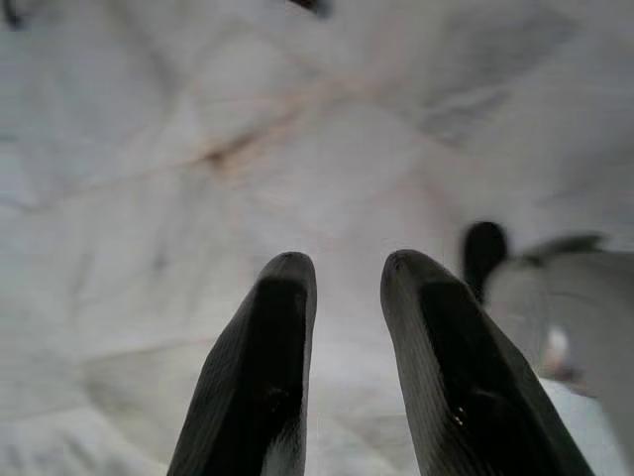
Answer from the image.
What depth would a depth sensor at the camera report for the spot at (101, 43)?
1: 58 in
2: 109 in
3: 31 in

3

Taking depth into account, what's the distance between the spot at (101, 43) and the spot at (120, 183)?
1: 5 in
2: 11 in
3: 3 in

2

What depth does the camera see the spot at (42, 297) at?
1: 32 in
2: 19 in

1

